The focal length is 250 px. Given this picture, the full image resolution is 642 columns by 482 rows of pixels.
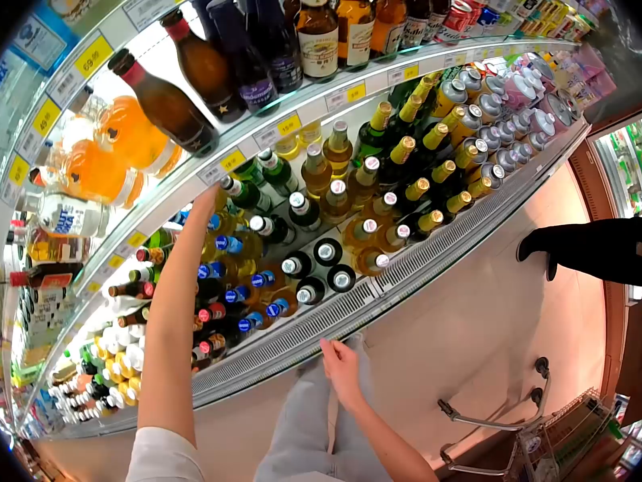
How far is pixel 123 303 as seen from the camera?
1.727ft

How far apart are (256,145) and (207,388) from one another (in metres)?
0.794

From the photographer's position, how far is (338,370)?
0.351 m

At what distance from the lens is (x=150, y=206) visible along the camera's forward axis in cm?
35.2

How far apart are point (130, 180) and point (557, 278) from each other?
2068 millimetres

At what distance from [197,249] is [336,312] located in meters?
0.519

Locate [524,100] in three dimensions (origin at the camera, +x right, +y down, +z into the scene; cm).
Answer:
(67.6, -47.9, 50.8)

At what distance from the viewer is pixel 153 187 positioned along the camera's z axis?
349 millimetres

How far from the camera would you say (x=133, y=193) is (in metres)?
0.338

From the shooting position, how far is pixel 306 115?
36.8cm

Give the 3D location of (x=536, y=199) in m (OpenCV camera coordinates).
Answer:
(1.416, -0.289, 1.148)

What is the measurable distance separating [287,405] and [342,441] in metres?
0.237

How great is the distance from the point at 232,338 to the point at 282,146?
51.0 cm

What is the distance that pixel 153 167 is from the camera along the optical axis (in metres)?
0.304

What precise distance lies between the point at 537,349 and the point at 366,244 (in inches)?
69.41

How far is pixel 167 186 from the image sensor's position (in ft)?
1.156

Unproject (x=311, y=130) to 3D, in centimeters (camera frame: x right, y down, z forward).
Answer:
(-2.6, -28.9, 60.0)

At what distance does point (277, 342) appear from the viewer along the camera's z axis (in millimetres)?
759
